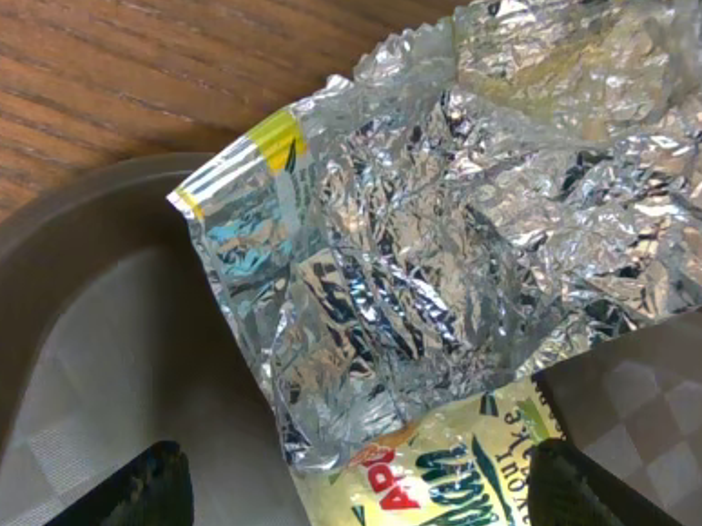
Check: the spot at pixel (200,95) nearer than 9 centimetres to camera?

No

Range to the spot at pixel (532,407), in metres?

0.116 metres

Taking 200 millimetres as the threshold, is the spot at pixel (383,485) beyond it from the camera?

No

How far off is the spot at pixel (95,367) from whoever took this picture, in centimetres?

11.8 centimetres

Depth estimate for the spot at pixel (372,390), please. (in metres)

0.098 metres

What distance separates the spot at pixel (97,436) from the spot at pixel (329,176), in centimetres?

7.1 centimetres

